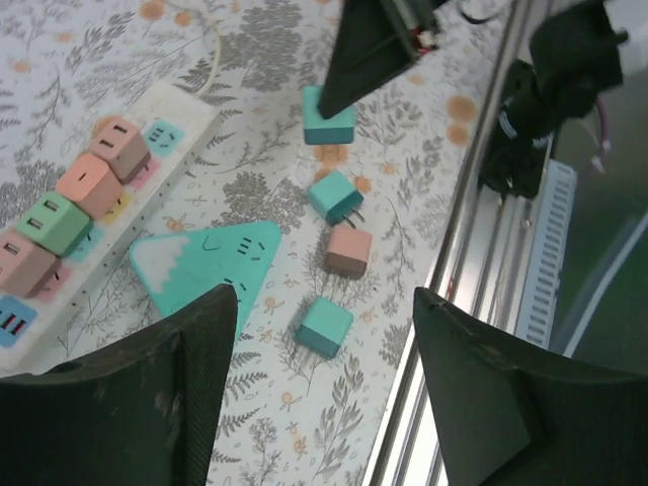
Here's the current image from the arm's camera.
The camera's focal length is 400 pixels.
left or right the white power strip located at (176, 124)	Left
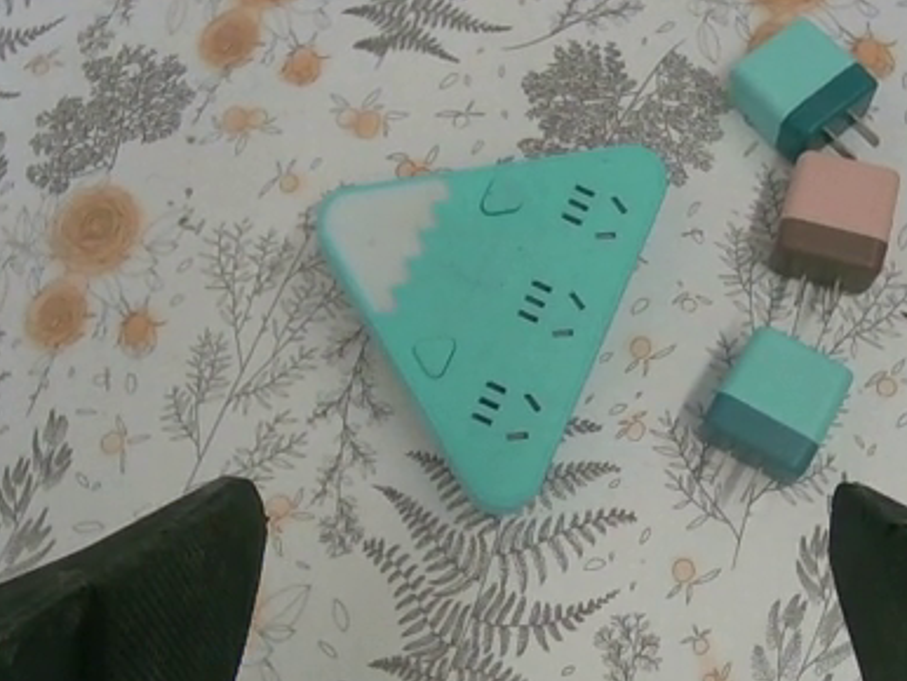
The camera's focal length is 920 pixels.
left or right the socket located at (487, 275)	Left
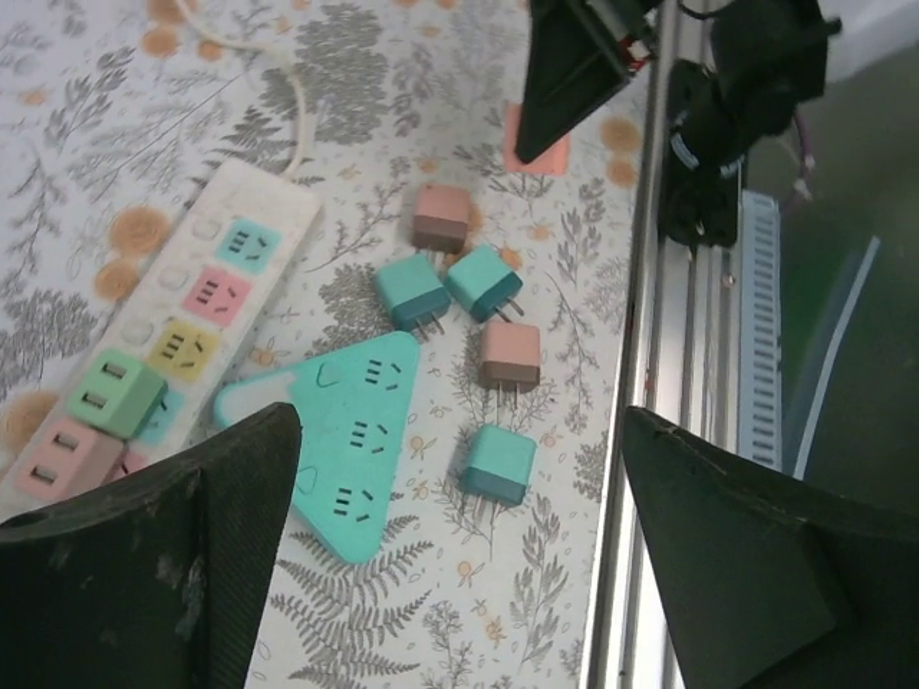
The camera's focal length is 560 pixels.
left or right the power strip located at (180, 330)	Left
